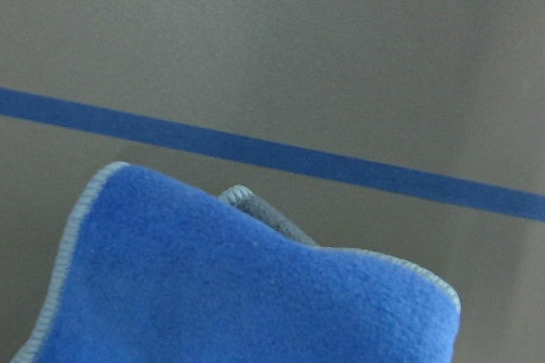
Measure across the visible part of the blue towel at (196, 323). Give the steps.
Physical size ≈ 13.8 cm
Edge pixels: (36, 323), (457, 323)
Size in pixels = 457 − 36 = 421 px
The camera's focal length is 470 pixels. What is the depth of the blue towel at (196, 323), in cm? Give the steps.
Depth = focal length × physical size ÷ size in pixels = 470 × 13.8 ÷ 421 = 15.4 cm
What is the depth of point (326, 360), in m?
0.14
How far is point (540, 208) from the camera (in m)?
0.19
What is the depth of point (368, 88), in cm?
18.1
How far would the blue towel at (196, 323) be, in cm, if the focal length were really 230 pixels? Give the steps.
Depth = focal length × physical size ÷ size in pixels = 230 × 13.8 ÷ 421 = 7.5 cm
